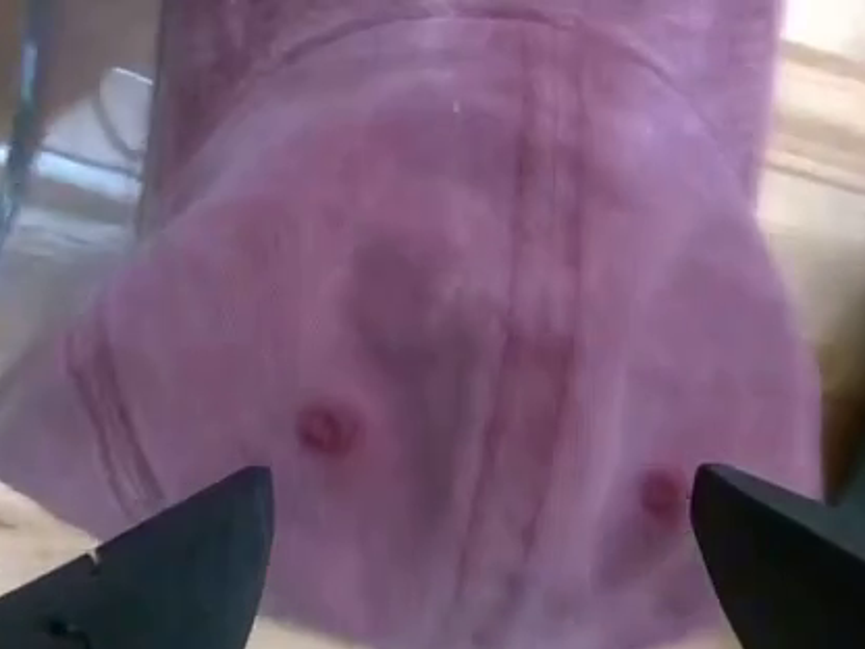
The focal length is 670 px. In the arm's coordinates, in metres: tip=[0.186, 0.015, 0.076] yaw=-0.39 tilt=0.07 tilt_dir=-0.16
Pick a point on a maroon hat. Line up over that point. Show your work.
Maroon hat: at (446, 310)
Where the gripper would land: (474, 418)
Gap right in the image ≈ -0.005 m
Gap up in the image ≈ 0.021 m
Image right, in the arm's axes = (cos(yaw), sin(yaw)) = (cos(-0.39), sin(-0.39)) = (0.925, -0.380)
Image up, in the arm's axes = (-sin(yaw), cos(yaw)) = (0.380, 0.925)
Move = gap right × image right + gap up × image up = -0.005 × (0.925, -0.380) + 0.021 × (0.380, 0.925) = (0.003, 0.021) m
Target = tip + move = (0.186, 0.015) + (0.003, 0.021) = (0.189, 0.036) m
Distance to move = √(0.003² + 0.021²) = 0.021 m
Lined up before moving (within 0.02 m)? 0.021 ≥ 0.02, so no
